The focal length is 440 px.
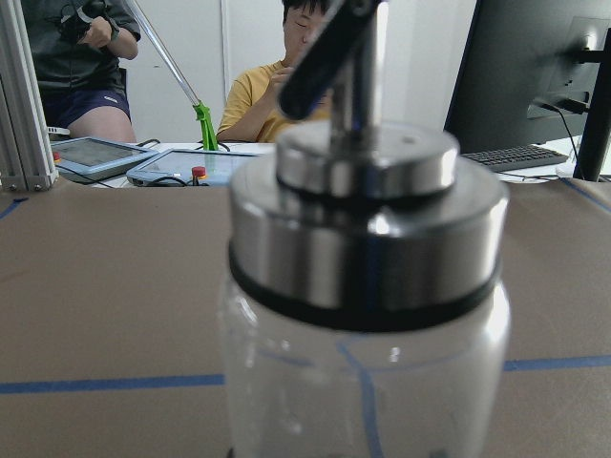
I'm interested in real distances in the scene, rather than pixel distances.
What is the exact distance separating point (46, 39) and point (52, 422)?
1.54 metres

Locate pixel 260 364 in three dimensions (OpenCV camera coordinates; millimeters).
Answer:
(-27, 79, 254)

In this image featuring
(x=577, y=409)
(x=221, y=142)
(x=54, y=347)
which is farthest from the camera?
(x=221, y=142)

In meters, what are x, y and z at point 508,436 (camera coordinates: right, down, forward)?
(0.122, 0.126, 0.266)

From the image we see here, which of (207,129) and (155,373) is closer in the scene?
(155,373)

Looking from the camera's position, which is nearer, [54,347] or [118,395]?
[118,395]

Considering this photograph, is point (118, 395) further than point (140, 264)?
No

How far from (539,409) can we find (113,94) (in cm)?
159.3

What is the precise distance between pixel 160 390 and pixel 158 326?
2.82 inches

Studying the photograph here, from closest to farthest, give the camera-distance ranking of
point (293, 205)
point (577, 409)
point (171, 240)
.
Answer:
point (293, 205) → point (577, 409) → point (171, 240)

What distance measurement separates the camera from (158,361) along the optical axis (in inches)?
12.59

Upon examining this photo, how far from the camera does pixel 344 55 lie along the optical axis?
24.1 centimetres

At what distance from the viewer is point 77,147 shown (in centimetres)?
112.7

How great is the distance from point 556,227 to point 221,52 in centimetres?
214.3

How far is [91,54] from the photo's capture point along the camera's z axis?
151.1 centimetres

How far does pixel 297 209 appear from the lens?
258 millimetres

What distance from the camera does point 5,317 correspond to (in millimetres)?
362

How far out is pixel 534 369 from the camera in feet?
1.05

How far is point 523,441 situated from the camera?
0.864ft

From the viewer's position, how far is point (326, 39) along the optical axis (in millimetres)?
239

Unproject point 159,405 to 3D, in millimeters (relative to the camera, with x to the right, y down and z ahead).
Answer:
(-94, 114, 282)

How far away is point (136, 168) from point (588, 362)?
900mm

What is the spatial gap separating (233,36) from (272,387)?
7.710 feet
